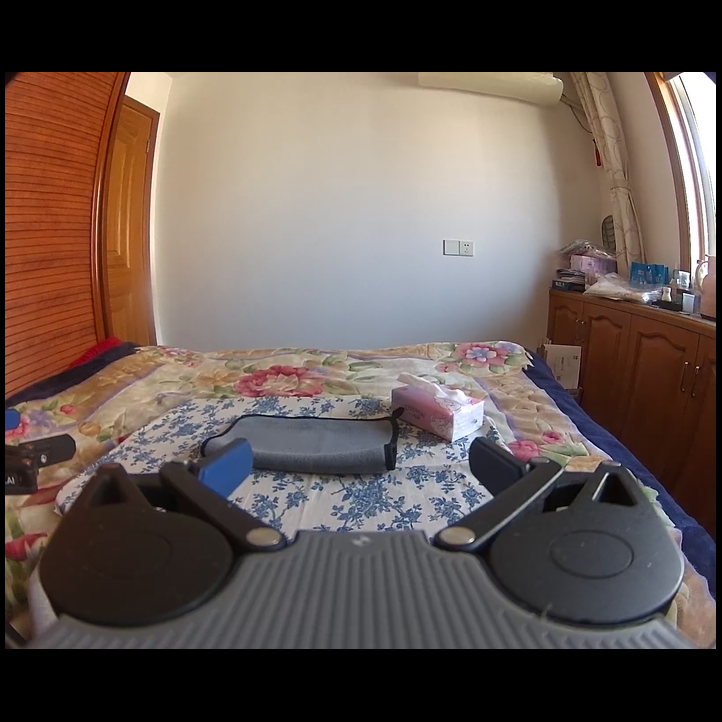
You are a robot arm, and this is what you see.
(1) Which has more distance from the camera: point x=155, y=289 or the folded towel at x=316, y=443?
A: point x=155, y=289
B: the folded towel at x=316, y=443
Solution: A: point x=155, y=289
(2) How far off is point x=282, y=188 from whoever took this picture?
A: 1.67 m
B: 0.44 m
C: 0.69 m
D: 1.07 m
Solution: A: 1.67 m
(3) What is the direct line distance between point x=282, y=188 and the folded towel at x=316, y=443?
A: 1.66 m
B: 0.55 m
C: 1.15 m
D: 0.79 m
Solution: A: 1.66 m
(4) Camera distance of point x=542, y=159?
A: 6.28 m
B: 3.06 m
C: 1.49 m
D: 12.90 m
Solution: C: 1.49 m
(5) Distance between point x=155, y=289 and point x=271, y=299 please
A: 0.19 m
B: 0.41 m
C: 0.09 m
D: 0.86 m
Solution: D: 0.86 m
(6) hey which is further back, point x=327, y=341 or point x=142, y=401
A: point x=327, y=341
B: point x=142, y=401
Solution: A: point x=327, y=341
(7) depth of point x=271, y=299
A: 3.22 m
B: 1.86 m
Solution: B: 1.86 m
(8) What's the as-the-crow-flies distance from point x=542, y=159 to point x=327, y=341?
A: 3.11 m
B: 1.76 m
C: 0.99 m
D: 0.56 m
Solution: B: 1.76 m
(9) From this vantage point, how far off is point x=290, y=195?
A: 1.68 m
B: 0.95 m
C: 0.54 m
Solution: A: 1.68 m
